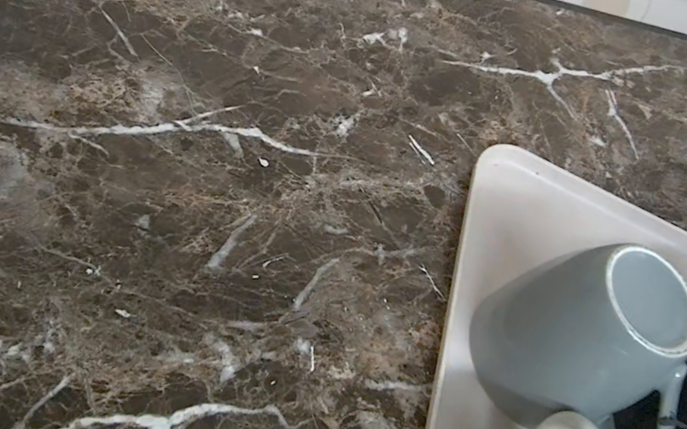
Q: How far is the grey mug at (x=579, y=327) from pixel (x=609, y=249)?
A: Around 38mm.
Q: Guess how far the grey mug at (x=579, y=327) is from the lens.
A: About 285mm.
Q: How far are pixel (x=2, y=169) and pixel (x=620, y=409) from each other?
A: That's roughly 353mm.
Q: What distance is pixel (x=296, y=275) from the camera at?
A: About 342mm.
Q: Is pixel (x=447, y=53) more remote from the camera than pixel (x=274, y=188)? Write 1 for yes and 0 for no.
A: 1
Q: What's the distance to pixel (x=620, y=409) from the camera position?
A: Close to 314mm.
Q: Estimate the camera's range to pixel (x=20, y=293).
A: 288mm.
